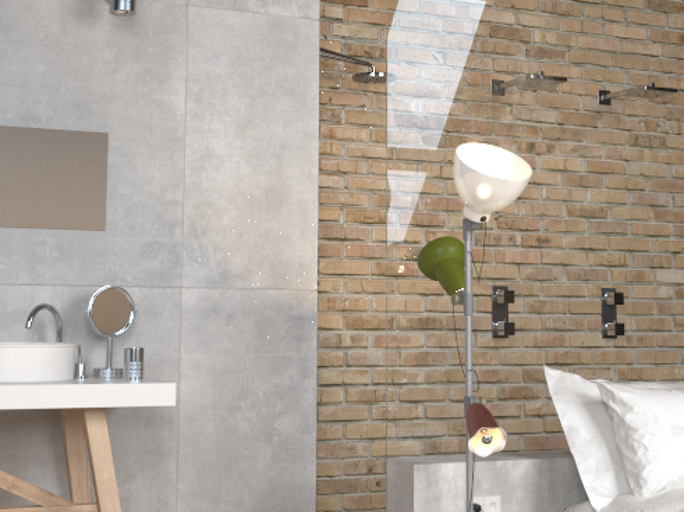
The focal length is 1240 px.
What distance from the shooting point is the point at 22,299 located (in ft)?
15.0

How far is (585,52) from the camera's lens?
490 centimetres

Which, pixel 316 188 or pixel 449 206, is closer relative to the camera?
pixel 449 206

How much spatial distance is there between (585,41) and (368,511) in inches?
89.5

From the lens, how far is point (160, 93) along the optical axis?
4828mm

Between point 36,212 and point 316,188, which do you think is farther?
point 316,188

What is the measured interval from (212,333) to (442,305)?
0.93 metres

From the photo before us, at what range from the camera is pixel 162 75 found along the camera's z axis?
483 cm

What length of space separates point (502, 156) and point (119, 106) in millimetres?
1533

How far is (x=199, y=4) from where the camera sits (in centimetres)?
491

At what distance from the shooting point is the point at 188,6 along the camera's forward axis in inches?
193

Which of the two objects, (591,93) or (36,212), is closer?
(36,212)

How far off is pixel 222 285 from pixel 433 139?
40.5 inches

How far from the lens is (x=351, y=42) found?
18.5ft

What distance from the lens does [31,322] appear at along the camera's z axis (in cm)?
439

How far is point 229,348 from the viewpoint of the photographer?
4.90 meters

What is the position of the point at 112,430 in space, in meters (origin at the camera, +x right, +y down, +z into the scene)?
(-0.87, 0.65, 4.70)

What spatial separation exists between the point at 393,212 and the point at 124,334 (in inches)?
44.7

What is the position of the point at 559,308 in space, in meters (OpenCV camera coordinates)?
(0.83, 0.20, 4.79)

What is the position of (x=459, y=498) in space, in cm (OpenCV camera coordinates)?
(40, 83, 434)

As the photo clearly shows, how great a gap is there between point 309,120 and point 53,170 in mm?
1083
